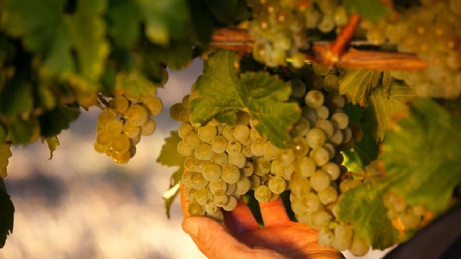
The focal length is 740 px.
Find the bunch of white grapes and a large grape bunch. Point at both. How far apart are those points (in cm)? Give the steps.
Bunch of white grapes: pixel (125, 126), depth ≈ 63.2 cm
Large grape bunch: pixel (273, 165), depth ≈ 65.4 cm
Difference in the image plane ≈ 13.1 cm
Depth difference = 65.4 − 63.2 = 2.2 cm
Straight-line distance = √(difference in the image plane² + depth difference²) = √(13.1² + 2.2²) = 13.3 cm
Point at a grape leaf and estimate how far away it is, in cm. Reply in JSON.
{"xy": [244, 98], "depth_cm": 59.9}
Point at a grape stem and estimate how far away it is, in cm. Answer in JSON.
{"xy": [323, 48], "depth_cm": 55.6}
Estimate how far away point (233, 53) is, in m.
0.582
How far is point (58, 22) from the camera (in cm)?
50.4
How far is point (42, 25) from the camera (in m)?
0.501
